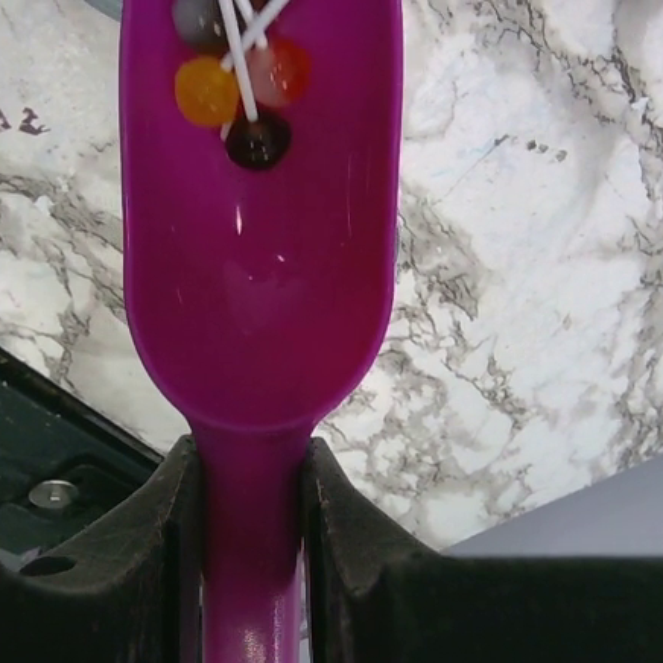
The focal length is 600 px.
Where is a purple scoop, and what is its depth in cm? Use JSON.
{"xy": [259, 272], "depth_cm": 12.2}
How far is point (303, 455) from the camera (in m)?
0.129
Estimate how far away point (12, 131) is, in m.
0.220
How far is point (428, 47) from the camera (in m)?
0.228
